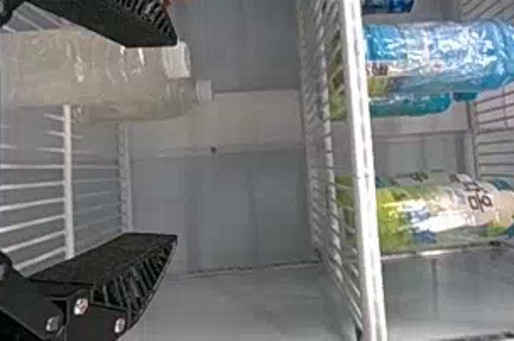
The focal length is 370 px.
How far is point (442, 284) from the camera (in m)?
0.44
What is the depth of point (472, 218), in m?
0.31
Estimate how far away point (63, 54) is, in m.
0.28
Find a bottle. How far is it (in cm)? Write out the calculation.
Position in the image: (438, 58)
Endpoints: (459, 25), (461, 92)
Size in pixels = sqrt((461 - 459)**2 + (92 - 25)**2) = 67 px
Real size ~ 6.0 cm
Depth = focal length * real size / size in pixels = 370 * 6.0 / 67 = 33.1 cm
